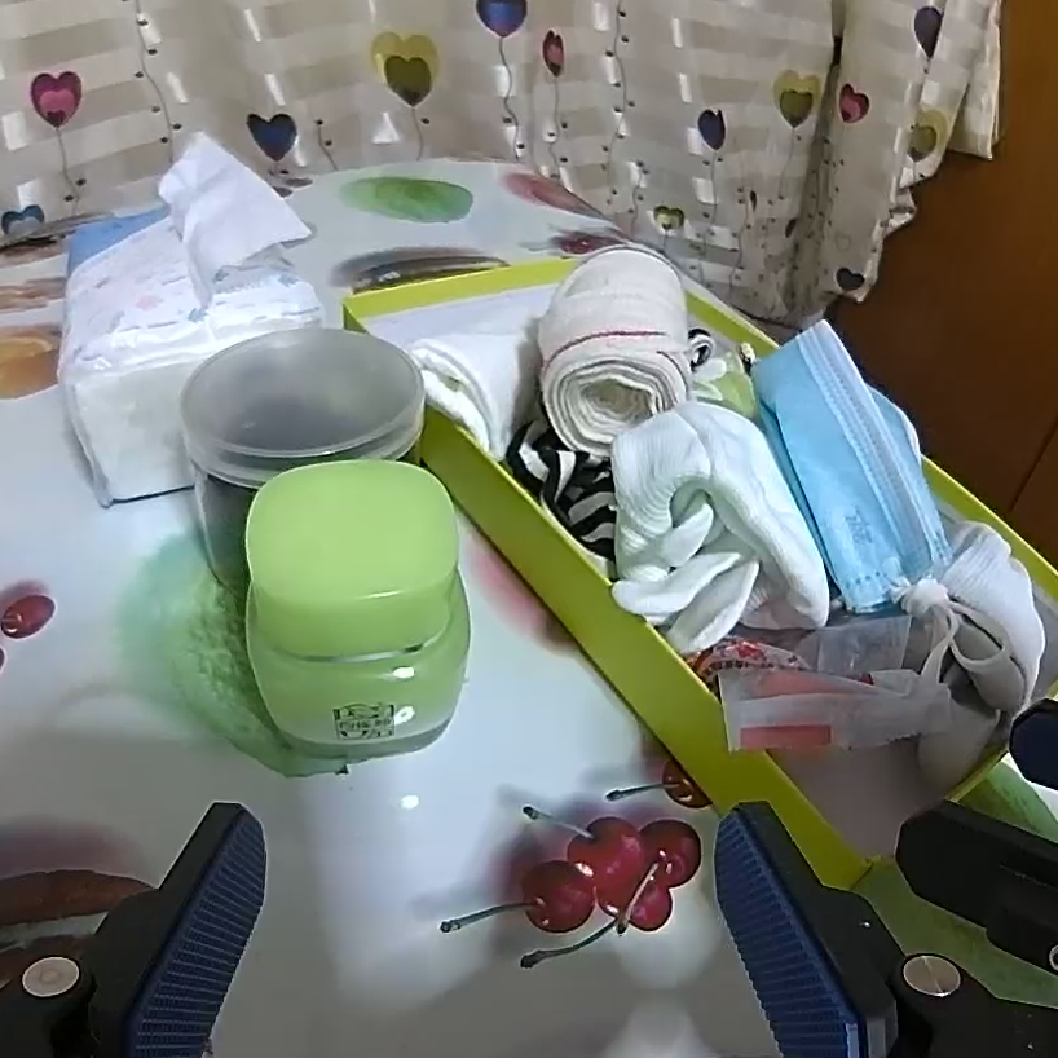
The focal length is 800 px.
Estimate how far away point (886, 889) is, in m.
0.18
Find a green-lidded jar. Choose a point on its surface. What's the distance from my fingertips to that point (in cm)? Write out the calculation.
Where the fingertips would meet: at (487, 813), depth ≈ 13.1 cm
Green-lidded jar: at (357, 611), depth ≈ 16.3 cm
Forward = object depth − fingertip depth = 16.3 − 13.1 = 3.2 cm
Right of the fingertips ≈ -2.7 cm
Down from the fingertips ≈ -3.4 cm
Distance = √(forward² + right² + down²) = √(3.2² + (-2.7)² + (-3.4)²) = 5.4 cm
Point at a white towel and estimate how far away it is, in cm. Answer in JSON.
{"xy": [717, 547], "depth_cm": 20.0}
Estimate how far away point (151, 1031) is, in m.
0.07
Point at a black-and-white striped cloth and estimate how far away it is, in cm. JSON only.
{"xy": [572, 483], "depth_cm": 23.6}
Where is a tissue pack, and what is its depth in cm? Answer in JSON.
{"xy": [141, 325], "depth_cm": 22.4}
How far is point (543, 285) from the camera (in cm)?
35.3
